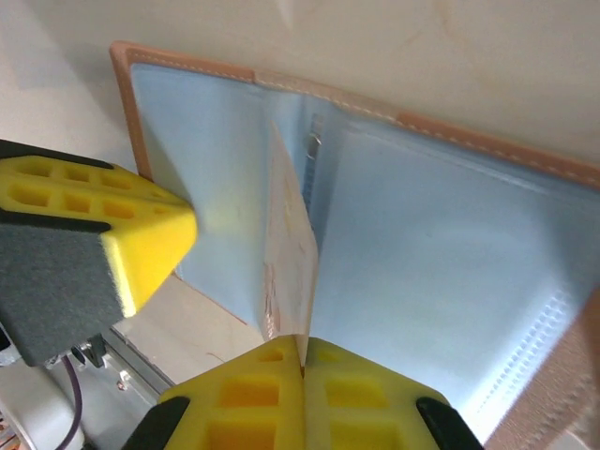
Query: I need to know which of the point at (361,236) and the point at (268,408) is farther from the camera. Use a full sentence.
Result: Comparing the point at (268,408) and the point at (361,236), the more distant object is the point at (361,236).
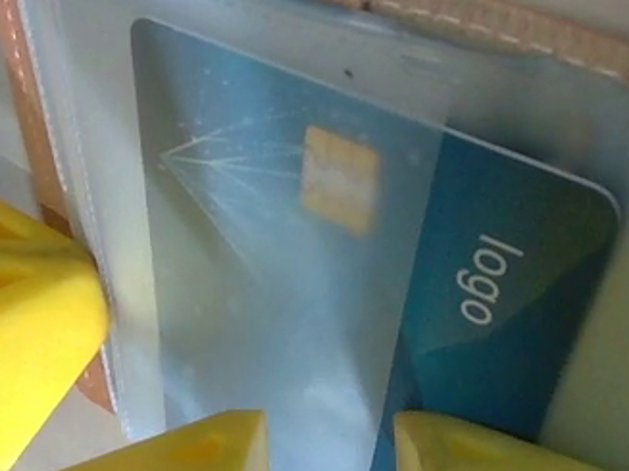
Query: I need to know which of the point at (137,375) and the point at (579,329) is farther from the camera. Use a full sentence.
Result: Comparing the point at (579,329) and the point at (137,375), the more distant object is the point at (137,375).
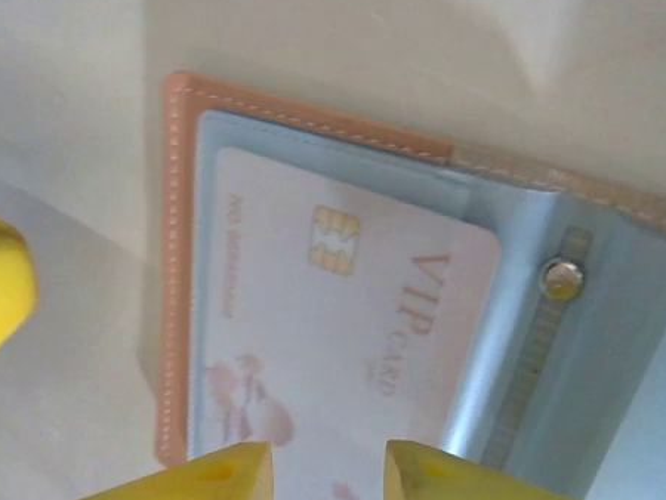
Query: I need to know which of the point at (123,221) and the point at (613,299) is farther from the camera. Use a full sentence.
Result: Comparing the point at (613,299) and the point at (123,221), the more distant object is the point at (123,221).
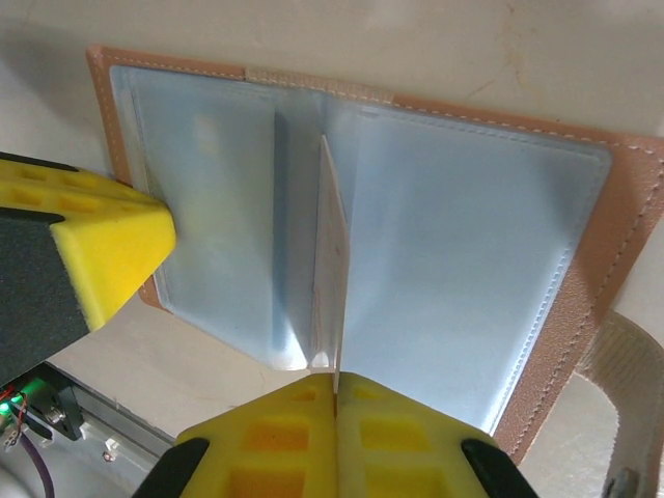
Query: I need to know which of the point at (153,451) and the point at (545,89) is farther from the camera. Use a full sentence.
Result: Comparing the point at (545,89) and the point at (153,451), the more distant object is the point at (153,451).
